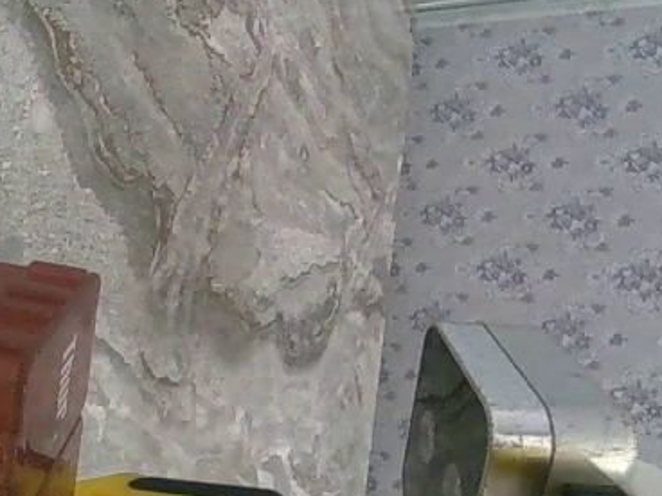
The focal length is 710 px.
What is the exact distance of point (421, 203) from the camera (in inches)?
31.12

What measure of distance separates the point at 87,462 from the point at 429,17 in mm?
664

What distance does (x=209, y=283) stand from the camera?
39.9cm

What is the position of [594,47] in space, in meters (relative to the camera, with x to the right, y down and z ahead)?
(0.266, -0.204, 0.762)

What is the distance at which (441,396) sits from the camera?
0.425 feet

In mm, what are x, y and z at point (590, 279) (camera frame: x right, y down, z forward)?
(251, 32, 721)

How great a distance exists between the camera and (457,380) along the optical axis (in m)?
0.12

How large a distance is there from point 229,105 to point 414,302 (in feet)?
1.35

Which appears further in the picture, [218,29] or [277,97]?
[277,97]

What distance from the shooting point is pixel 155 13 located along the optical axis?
13.49 inches

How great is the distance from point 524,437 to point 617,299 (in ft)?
2.14

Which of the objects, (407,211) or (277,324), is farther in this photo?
(407,211)

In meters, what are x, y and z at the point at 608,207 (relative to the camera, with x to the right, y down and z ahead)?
(0.270, -0.039, 0.728)

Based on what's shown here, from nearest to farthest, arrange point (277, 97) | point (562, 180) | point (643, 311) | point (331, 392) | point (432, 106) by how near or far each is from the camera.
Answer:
point (277, 97) → point (331, 392) → point (643, 311) → point (562, 180) → point (432, 106)

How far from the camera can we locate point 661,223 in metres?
0.71

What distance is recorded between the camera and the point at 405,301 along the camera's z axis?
0.77 meters

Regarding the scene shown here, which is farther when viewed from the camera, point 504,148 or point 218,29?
point 504,148

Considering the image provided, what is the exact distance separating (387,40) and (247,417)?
1.287ft

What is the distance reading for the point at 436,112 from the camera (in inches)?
31.74

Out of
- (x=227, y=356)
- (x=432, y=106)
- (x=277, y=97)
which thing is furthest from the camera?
(x=432, y=106)

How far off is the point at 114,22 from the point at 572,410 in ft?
0.90

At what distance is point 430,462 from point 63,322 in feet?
0.24

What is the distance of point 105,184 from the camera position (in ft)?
1.02
